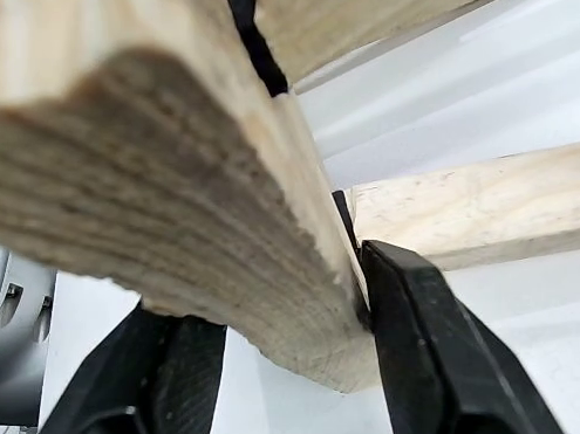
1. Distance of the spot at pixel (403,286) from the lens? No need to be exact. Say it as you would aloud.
seven centimetres
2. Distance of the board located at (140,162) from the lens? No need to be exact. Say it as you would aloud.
four centimetres
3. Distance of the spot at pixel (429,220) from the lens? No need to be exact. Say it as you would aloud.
thirteen centimetres
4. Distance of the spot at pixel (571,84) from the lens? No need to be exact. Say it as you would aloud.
eighteen centimetres
